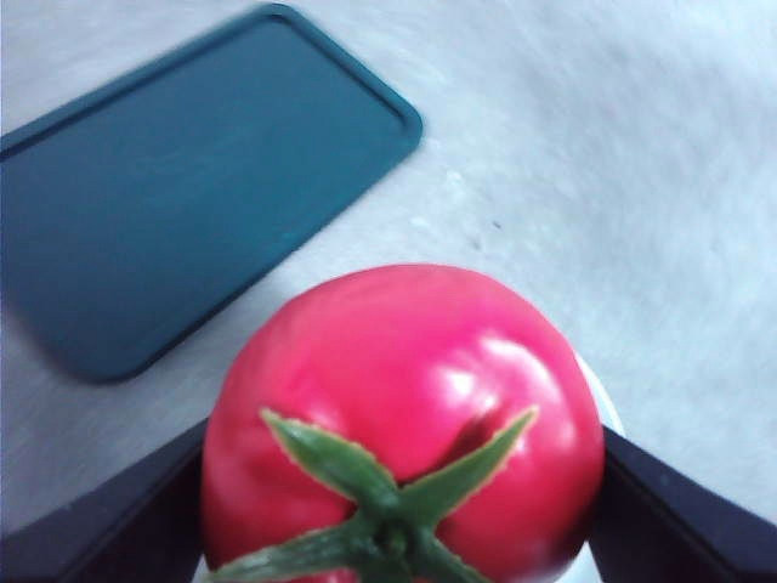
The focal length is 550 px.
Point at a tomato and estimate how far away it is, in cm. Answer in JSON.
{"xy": [410, 361], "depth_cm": 8.9}
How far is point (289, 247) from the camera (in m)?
0.328
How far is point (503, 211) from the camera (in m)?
0.373
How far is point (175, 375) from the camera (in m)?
0.287
